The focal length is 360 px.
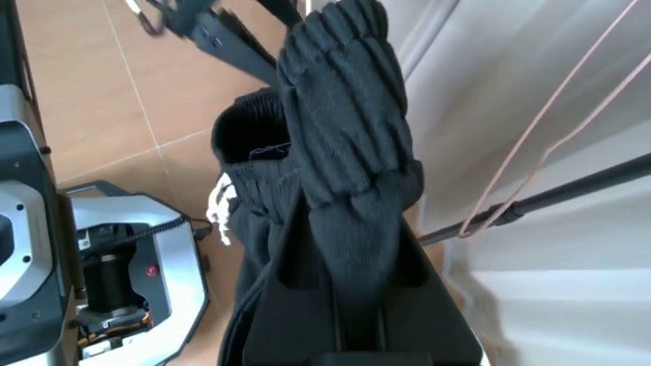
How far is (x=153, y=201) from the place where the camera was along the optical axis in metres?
1.025

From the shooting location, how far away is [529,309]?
109.8cm

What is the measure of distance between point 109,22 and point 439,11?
129.2 centimetres

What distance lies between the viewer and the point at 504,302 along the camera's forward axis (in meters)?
1.234

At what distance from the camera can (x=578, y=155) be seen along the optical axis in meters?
0.694

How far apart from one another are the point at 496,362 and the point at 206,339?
101.0 centimetres

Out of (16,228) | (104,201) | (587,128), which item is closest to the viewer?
(16,228)

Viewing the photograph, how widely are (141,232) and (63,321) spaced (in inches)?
25.09

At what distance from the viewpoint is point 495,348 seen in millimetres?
1308

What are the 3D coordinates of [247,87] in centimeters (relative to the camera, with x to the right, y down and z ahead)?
(-31.5, -38.3, 145.3)

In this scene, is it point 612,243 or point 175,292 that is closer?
point 612,243

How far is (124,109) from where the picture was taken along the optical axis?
1340 millimetres

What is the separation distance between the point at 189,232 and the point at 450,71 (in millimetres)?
832

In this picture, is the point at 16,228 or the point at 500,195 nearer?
the point at 16,228

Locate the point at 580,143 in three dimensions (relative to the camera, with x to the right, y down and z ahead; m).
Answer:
(0.476, -0.074, 0.693)

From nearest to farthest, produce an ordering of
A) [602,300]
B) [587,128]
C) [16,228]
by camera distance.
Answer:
[16,228] → [587,128] → [602,300]

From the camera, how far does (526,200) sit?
0.524 m

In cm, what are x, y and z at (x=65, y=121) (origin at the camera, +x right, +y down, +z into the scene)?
(-94.9, -22.6, 128.0)

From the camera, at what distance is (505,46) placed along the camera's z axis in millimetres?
806

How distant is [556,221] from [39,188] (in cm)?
104.0

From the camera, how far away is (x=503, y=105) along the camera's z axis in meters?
0.843

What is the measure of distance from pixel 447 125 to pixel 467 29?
0.985 ft

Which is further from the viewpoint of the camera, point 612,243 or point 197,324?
point 197,324
